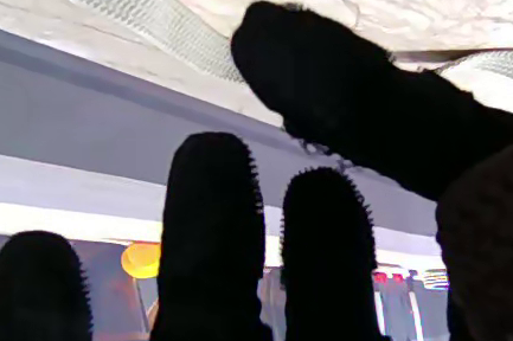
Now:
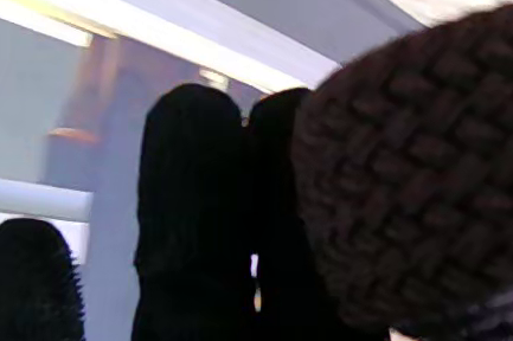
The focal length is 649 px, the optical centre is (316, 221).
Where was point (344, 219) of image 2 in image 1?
moved
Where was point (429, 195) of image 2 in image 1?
moved
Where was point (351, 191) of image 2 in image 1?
moved
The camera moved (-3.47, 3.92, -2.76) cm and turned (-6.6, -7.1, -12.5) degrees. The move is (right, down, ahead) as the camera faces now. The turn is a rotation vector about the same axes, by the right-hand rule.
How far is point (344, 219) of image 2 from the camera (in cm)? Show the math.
Match in image 1: it moved, so can't triangulate
Depth ≈ 8.2 cm
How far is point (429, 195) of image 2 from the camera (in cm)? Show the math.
Match in image 1: it moved, so can't triangulate
Depth ≈ 7.7 cm
